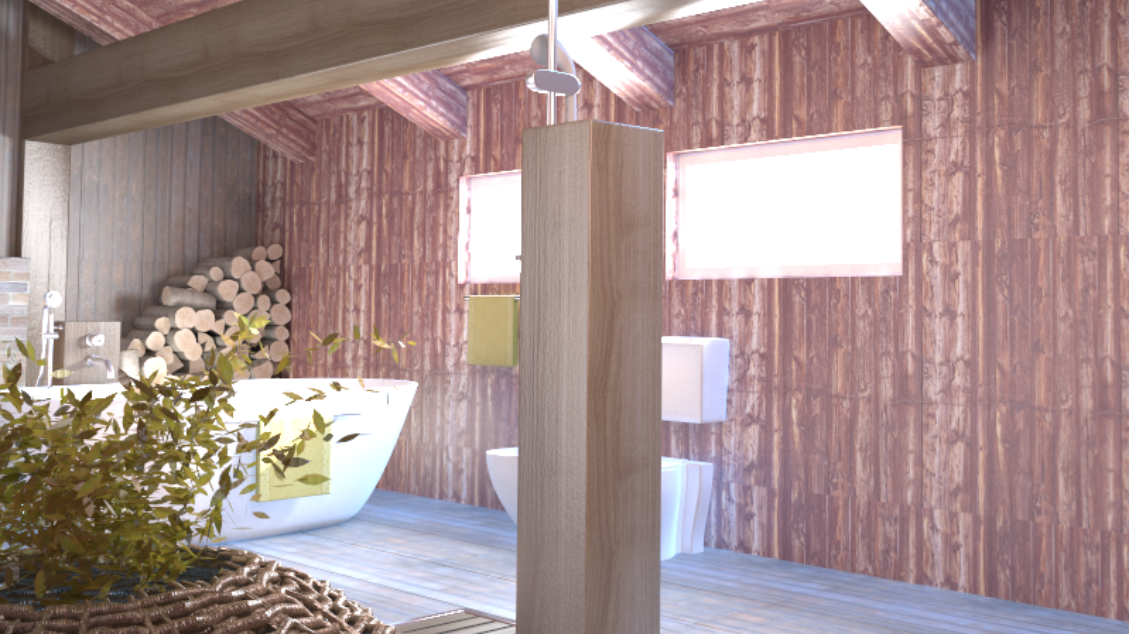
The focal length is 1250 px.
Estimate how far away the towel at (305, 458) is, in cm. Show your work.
Edge pixels: (289, 411), (289, 499)
True size ≈ 38.3 cm
Apparent size = 499 - 411 = 88 px
Distance = focal length · true size / apparent size = 1250 · 38.3 / 88 = 544.0 cm
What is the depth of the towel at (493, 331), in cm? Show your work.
Edge pixels: (493, 295), (493, 365)
True size ≈ 35.9 cm
Apparent size = 365 - 295 = 70 px
Distance = focal length · true size / apparent size = 1250 · 35.9 / 70 = 641.1 cm
